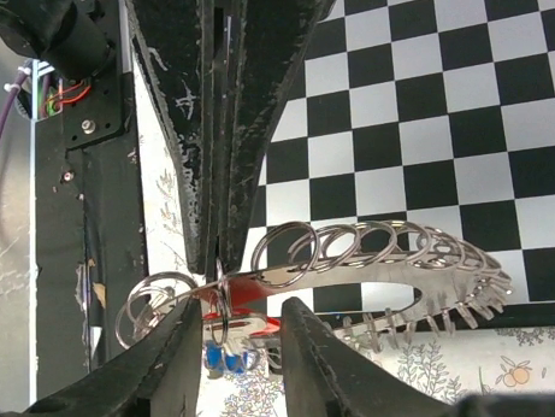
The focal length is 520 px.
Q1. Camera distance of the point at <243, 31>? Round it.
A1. around 11cm

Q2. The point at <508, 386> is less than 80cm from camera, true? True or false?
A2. true

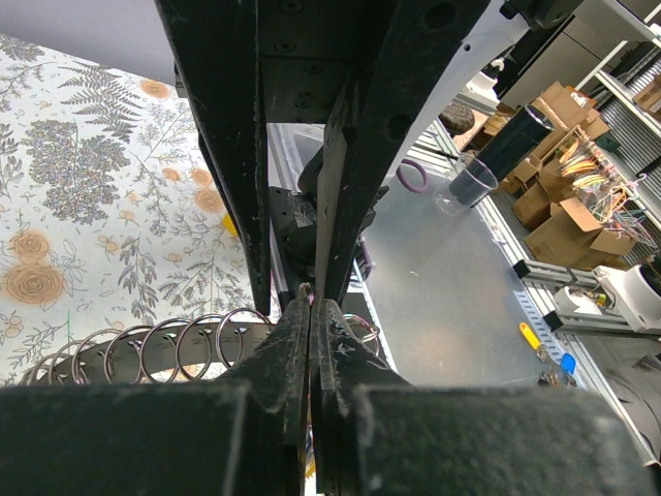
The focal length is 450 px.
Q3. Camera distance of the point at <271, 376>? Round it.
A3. around 8cm

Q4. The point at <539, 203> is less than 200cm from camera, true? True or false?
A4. false

